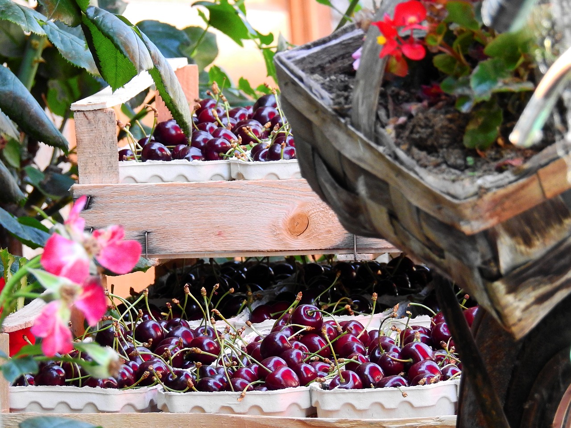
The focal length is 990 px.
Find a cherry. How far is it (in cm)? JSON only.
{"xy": [282, 379], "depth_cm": 75.6}
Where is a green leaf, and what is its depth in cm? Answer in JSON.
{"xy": [169, 87], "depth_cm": 73.0}
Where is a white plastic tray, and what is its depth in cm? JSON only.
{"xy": [82, 399], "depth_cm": 76.0}
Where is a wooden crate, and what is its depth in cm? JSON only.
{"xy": [201, 201], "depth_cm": 84.7}
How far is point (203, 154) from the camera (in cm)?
94.8
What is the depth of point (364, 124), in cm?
45.6
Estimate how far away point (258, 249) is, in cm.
84.8
